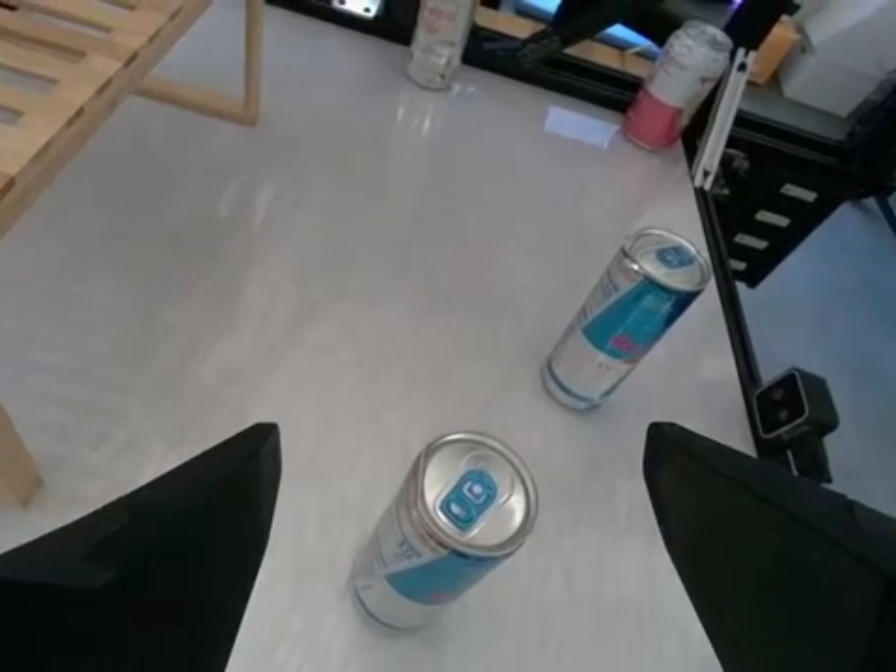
<question>If I want the jaws centered on the slim silver canned beverage @ [460, 516] vertically in the wrist view, how far up or down do I go?</question>
<answer>down: 3.3 in</answer>
<question>If you want to line up with the slim silver canned beverage @ [460, 516], is it a left or a right move?</question>
<answer>right</answer>
<question>Along the gripper's forward direction, how far do the fingertips have left to the slim silver canned beverage @ [460, 516]?</question>
<answer>3.7 in</answer>
